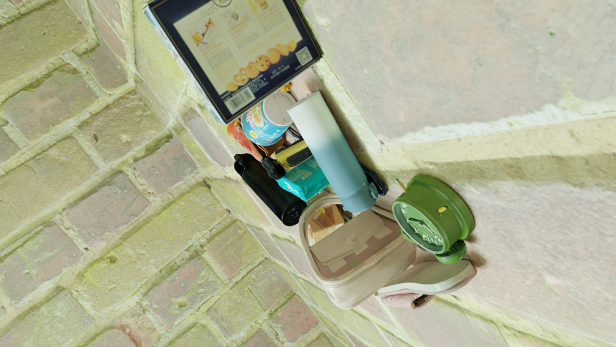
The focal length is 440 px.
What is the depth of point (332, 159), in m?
0.72
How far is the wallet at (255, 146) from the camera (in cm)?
97.5
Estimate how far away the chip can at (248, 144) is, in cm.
109.6
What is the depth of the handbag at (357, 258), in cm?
85.5
